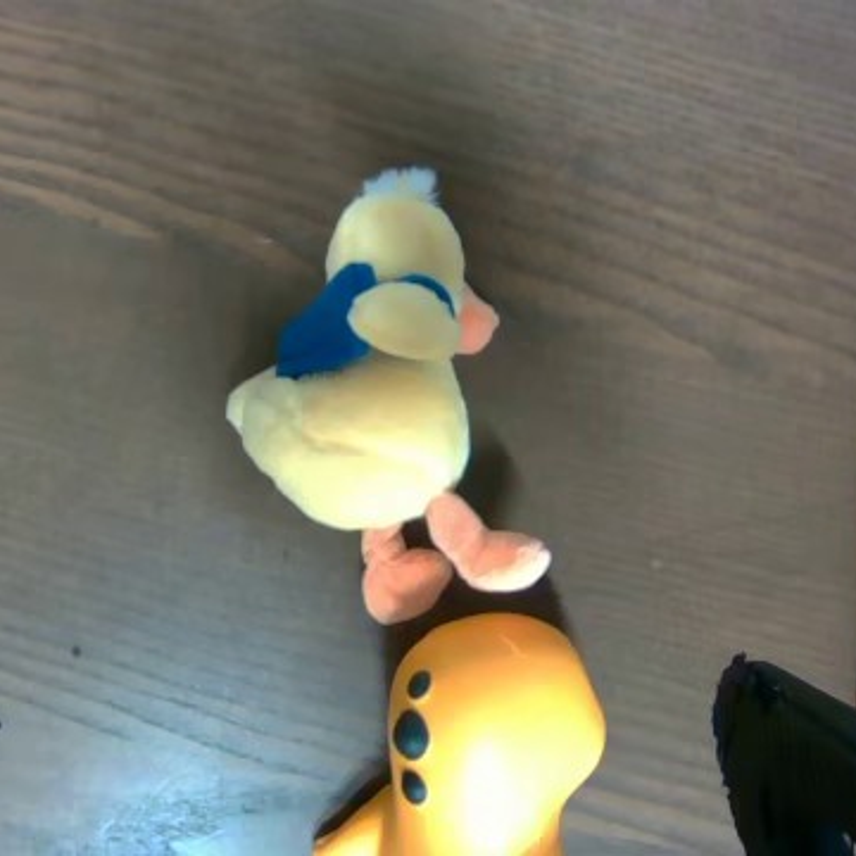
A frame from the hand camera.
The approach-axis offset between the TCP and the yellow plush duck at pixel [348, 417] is 135 millimeters.
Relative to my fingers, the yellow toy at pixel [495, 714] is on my right.
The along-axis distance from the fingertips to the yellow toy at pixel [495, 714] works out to 91 millimeters.
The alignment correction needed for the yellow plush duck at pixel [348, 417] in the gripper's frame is 1 millimeter right and 25 millimeters down.
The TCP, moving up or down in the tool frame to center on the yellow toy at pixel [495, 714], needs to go 98 millimeters down.
